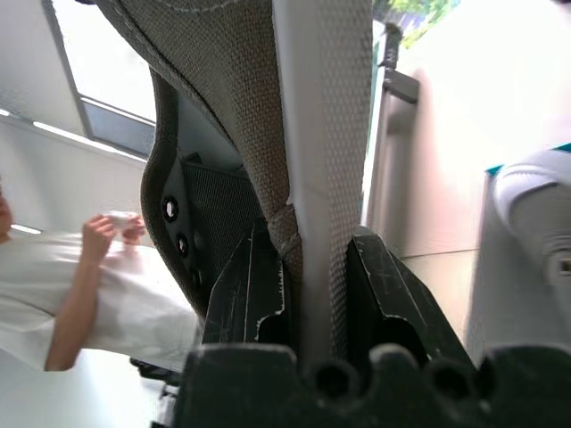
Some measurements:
### i need the depth for point (82, 276)
Round it.
92 cm

### Camera-to-person located at (90, 284) range? Round it.
92 cm

### Could you tell me how far apart the person located at (90, 284) and point (151, 21) really are? Round it.
100 cm

### Measure how far point (97, 248) and point (198, 94) are from each other. Round it.
100 cm

### Please determine how far apart point (187, 281) and point (244, 37) are. Round it.
9 cm

### How far away from the viewer does point (187, 281) sit? Round it.
13 cm

